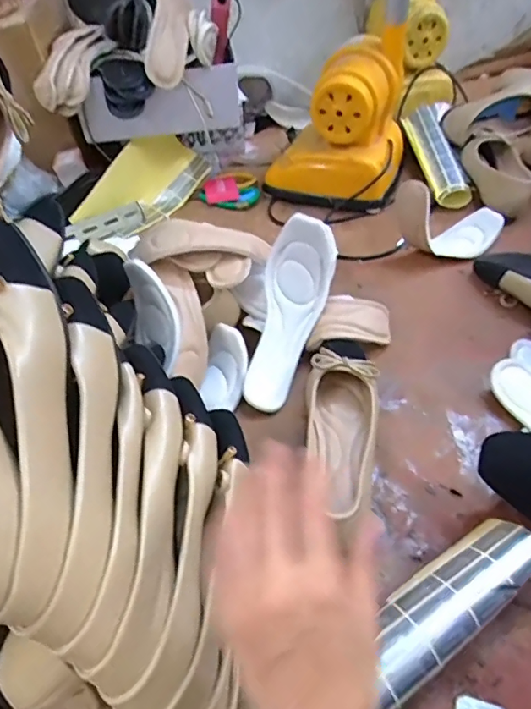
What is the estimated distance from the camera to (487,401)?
0.549m

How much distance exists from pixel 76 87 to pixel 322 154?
1.230 ft

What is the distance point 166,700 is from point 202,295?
1.301ft

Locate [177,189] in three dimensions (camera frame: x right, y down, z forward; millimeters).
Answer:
(-154, -288, 856)

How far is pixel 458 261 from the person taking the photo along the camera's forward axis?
678 mm

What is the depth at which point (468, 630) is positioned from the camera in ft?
1.214

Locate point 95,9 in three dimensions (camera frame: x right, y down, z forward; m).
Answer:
(-0.285, -0.576, 0.822)

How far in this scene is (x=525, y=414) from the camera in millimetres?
514

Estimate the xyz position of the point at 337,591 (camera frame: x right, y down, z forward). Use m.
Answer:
(0.036, 0.119, 0.246)

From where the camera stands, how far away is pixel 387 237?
29.31 inches

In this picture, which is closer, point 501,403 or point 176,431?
point 176,431

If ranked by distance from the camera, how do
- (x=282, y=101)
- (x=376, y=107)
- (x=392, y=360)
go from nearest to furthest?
(x=392, y=360)
(x=376, y=107)
(x=282, y=101)

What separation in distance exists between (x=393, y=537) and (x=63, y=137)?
83.4 centimetres

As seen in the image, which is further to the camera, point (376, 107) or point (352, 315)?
point (376, 107)

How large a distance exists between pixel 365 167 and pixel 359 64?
0.458 ft

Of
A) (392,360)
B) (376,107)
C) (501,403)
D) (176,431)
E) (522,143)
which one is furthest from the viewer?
(522,143)

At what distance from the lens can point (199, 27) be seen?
0.694m

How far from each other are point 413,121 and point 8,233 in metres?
0.802

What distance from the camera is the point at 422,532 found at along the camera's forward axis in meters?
0.464

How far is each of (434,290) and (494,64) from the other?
0.665 m

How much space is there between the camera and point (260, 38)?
101.8 centimetres

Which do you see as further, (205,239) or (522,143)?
(522,143)

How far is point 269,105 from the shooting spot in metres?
1.027
